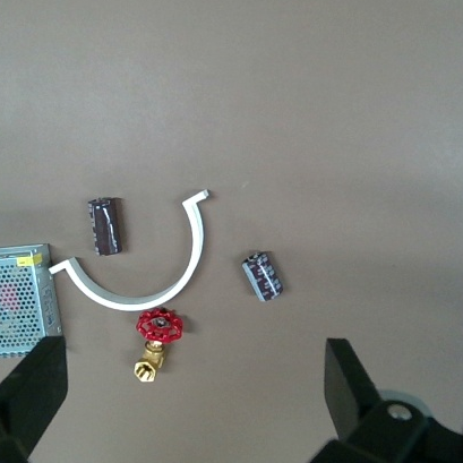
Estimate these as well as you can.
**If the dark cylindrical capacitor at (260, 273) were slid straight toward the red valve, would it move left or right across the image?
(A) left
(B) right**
(A) left

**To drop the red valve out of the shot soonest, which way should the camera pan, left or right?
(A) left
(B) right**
(B) right

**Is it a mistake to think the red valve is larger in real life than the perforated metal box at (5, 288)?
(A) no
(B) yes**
(B) yes

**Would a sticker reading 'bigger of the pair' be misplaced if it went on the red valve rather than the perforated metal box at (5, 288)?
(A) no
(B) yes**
(B) yes

